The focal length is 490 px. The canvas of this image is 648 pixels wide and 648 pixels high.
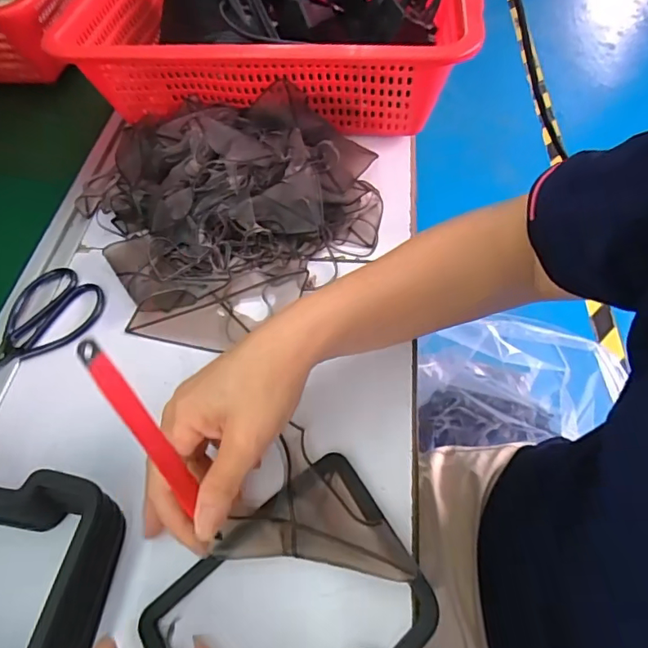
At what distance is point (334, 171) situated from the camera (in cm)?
42.8

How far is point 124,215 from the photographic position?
0.441m

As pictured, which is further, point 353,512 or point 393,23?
point 393,23

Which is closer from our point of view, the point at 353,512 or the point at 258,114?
the point at 353,512

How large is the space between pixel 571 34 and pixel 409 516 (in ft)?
5.900

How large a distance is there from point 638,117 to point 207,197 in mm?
1818

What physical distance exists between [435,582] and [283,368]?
1.009ft

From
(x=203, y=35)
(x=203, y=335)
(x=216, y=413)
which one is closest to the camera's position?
(x=216, y=413)

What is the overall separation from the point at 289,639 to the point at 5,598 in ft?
0.551

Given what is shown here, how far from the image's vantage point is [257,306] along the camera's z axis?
399 millimetres

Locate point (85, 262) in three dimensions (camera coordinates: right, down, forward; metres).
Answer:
(-0.215, -0.057, 0.430)

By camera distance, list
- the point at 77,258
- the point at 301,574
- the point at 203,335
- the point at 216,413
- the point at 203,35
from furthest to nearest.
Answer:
1. the point at 203,35
2. the point at 77,258
3. the point at 203,335
4. the point at 301,574
5. the point at 216,413

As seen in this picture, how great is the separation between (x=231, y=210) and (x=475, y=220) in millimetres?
195

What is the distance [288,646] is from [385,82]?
1.326ft

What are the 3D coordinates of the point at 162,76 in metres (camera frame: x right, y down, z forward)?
(-0.153, -0.234, 0.429)

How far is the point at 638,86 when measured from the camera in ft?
5.284

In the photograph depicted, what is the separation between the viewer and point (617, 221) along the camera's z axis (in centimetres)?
25.3

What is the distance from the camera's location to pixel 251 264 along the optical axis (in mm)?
412

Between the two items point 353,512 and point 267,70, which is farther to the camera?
point 267,70

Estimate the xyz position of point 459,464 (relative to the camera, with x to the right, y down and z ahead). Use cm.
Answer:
(13.4, 13.5, 52.2)

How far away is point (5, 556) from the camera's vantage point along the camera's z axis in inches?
12.43

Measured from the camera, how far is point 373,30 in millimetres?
469

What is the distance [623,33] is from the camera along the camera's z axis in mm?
1642
